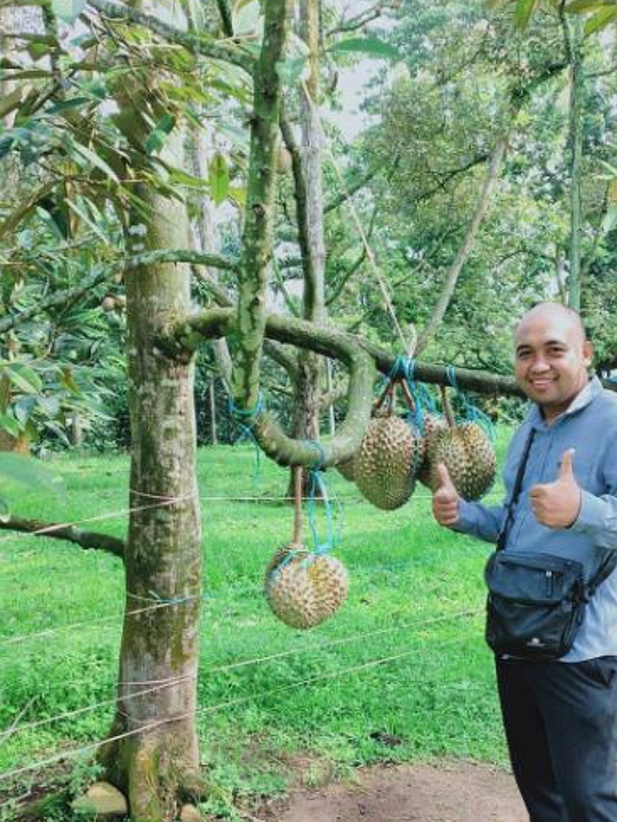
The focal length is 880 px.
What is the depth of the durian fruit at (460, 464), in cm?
219.5
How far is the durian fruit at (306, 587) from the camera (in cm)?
216.0
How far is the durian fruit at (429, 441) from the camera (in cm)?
224.2
